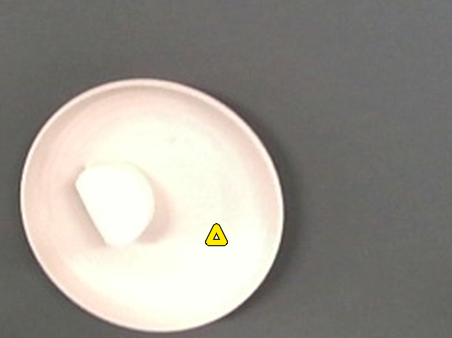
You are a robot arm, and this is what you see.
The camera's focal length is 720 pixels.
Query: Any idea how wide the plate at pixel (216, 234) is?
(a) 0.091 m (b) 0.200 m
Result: b
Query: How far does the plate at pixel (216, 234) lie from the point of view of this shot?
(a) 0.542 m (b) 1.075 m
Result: a
